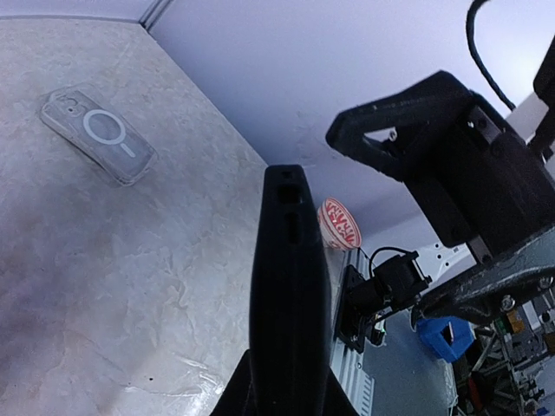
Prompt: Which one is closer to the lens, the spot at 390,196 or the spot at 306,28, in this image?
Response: Going with the spot at 306,28.

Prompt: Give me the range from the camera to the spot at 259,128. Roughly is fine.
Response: Its depth is about 68 cm.

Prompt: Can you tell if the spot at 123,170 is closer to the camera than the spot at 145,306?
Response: no

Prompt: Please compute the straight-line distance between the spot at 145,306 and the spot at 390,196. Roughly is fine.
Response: About 56 cm, straight-line.

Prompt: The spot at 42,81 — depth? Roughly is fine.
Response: Around 29 cm.

